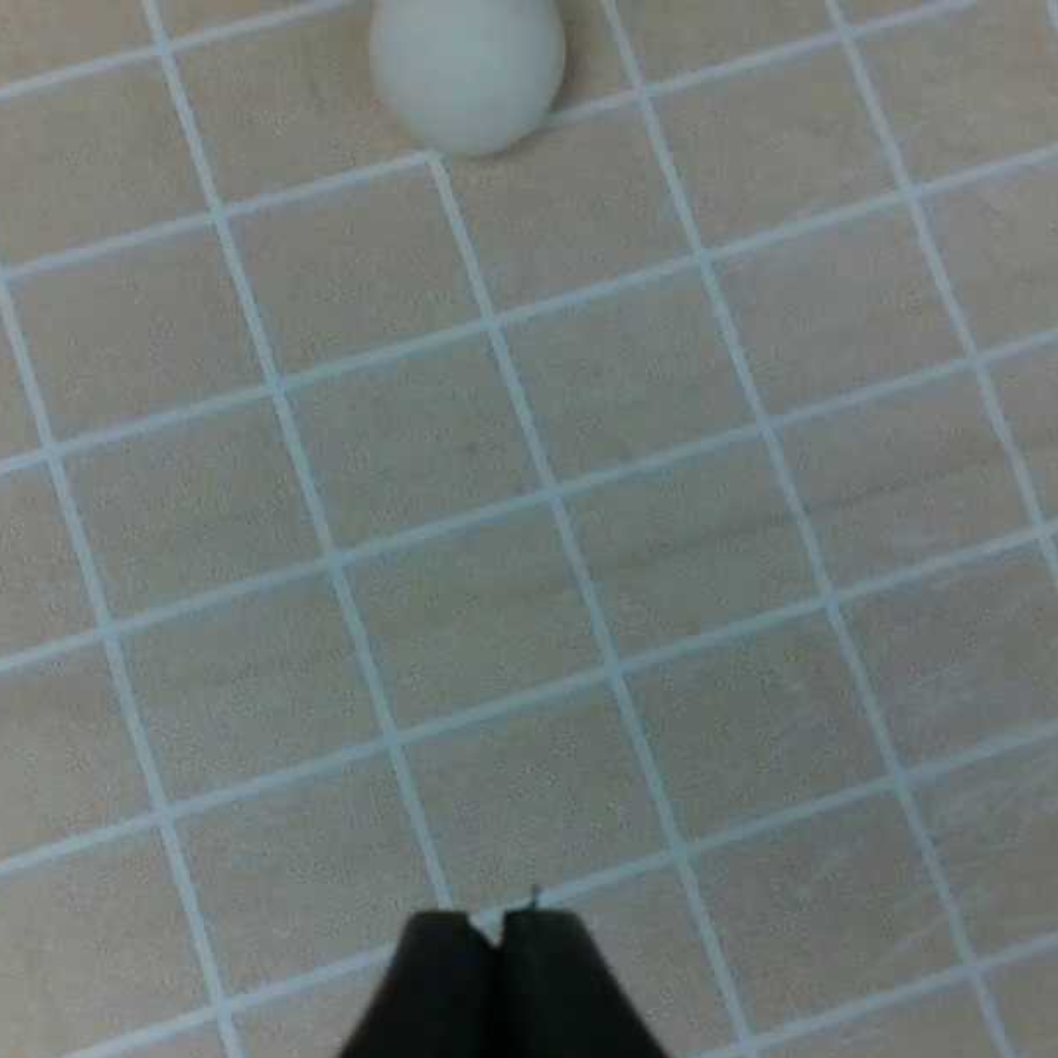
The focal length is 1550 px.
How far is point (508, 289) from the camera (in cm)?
33.0
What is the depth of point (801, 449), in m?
0.328
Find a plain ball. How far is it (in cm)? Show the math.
Location: (463, 54)
Edge pixels: (373, 78), (561, 78)
Apparent size = 561 - 373 = 188 px
Physical size ≈ 3.8 cm
Depth = focal length × physical size / apparent size = 1550 × 3.8 / 188 = 31.3 cm
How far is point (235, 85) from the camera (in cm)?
33.5
